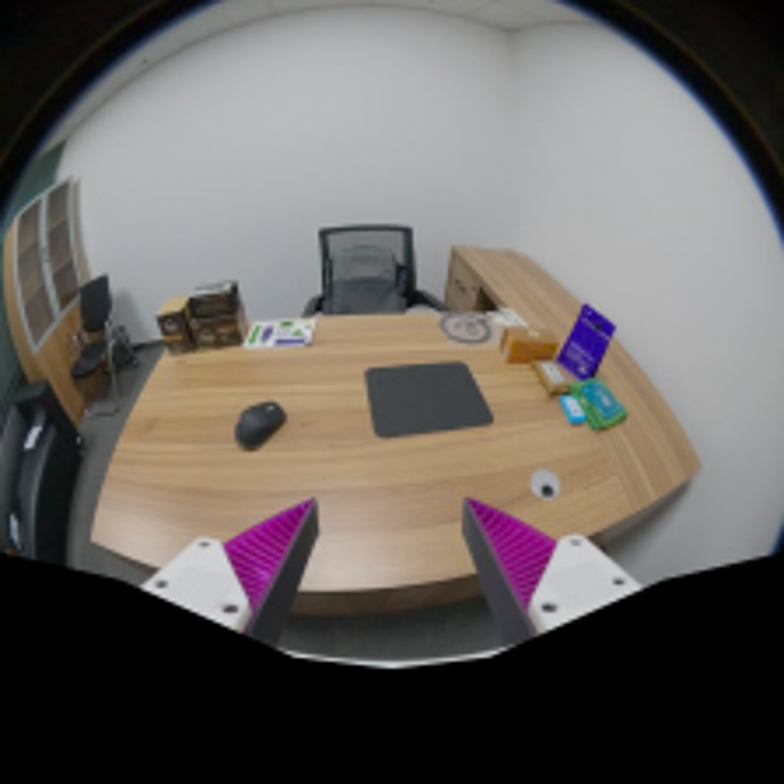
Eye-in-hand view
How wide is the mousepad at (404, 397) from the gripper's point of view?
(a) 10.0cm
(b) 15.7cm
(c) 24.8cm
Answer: c
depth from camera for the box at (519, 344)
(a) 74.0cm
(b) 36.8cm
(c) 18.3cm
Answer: a
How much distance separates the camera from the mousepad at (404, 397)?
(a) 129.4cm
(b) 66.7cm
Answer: b
